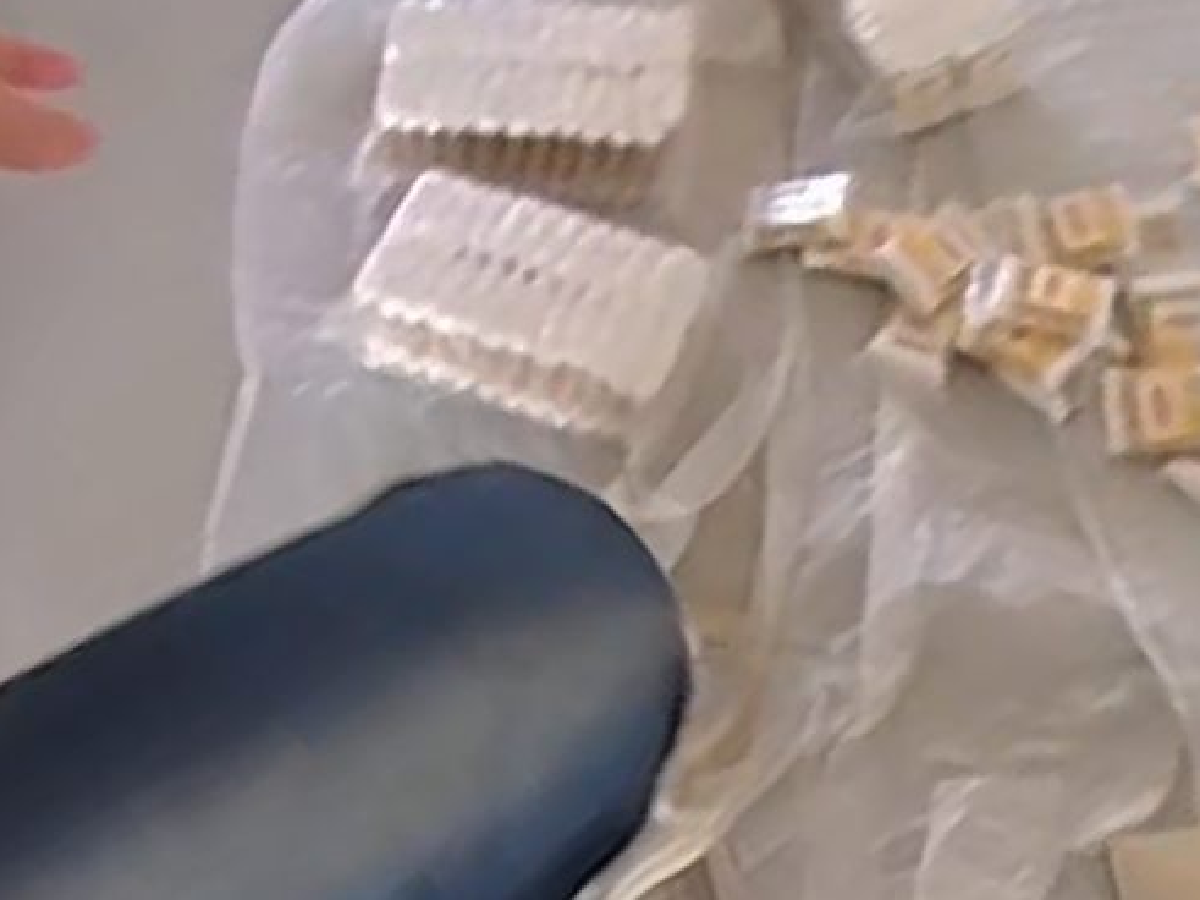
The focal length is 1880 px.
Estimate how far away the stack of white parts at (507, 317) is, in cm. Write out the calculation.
Edge pixels: (369, 252), (677, 356)
Actual size ~ 20.7 cm
Size in the image = sqrt((677 - 369)**2 + (356 - 252)**2) = 325 px
Distance = focal length * actual size / size in the image = 1880 * 20.7 / 325 = 119.7 cm
